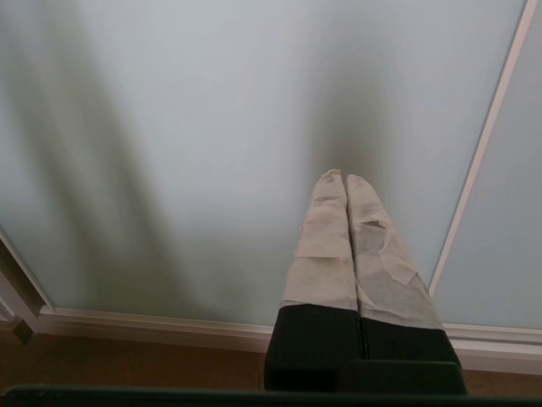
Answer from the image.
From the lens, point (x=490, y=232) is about 55.5 cm away.
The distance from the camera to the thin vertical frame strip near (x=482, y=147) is 46.5 cm.
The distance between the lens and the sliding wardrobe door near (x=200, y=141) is 52.9 cm.
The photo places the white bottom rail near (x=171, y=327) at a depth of 82.0 cm.
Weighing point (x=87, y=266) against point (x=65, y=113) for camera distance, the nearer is point (x=65, y=113).
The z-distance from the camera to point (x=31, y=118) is 54.9 cm.
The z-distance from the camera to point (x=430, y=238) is 57.9 cm.
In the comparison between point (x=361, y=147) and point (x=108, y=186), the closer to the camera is point (x=361, y=147).
